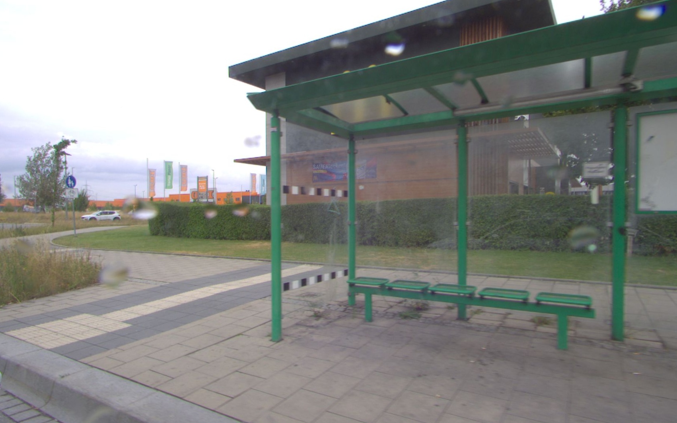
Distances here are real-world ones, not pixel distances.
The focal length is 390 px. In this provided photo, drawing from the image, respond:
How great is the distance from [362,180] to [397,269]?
39.4ft

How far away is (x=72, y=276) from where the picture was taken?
25.0ft

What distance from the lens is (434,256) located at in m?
9.44

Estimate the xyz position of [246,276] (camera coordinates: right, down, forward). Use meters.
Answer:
(-1.84, 1.26, 7.89)

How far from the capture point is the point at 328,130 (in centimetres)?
492

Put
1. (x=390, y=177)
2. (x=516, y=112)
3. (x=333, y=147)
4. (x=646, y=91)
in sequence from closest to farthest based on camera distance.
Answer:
(x=646, y=91), (x=516, y=112), (x=390, y=177), (x=333, y=147)

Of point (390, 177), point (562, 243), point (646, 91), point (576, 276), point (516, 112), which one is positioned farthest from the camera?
point (390, 177)

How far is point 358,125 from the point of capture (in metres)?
5.06

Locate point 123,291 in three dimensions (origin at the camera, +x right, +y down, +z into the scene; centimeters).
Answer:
(-366, 131, 671)

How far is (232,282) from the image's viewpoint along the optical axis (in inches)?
283

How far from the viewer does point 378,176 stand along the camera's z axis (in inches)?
748

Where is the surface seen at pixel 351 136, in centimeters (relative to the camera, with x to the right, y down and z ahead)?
(18, -96, 523)

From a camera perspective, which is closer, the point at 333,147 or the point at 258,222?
the point at 258,222

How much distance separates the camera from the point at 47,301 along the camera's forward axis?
614cm

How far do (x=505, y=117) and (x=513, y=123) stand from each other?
16 cm

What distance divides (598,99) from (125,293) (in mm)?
7007

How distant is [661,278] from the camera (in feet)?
20.3

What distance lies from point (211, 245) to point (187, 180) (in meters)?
59.5

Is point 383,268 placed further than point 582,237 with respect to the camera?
No

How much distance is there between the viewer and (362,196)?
19.6 meters

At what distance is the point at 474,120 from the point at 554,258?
17.8ft

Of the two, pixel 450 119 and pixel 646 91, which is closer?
pixel 646 91

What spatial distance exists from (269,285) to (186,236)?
12.7m
